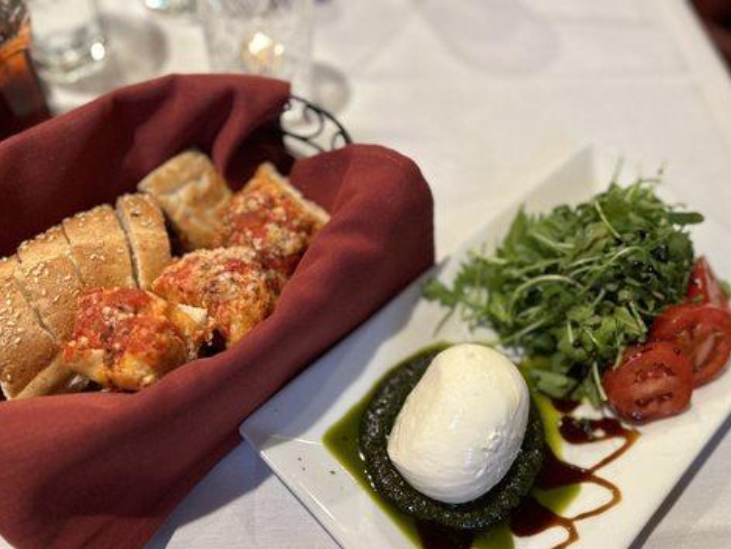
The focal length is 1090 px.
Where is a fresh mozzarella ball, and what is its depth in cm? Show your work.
Pixel: (462, 425)
Edges: (426, 495), (497, 351)
Size in pixels = √((497 - 426)² + (495 - 351)²) = 161 px
Physical size ≈ 7.9 cm
Distance = focal length · physical size / size in pixels = 1090 · 7.9 / 161 = 53.5 cm
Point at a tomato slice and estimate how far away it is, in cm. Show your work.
Pixel: (650, 382)
Edges: (608, 400), (689, 364)
Size in pixels = √((689 - 608)² + (400 - 364)²) = 89 px
Physical size ≈ 4.6 cm
Distance = focal length · physical size / size in pixels = 1090 · 4.6 / 89 = 56.3 cm
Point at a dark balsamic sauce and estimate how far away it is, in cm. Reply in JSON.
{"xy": [530, 512], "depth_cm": 54.7}
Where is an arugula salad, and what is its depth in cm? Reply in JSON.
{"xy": [605, 301], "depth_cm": 59.4}
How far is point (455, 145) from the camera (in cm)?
74.8
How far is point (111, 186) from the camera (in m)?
0.612
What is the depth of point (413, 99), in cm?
77.7
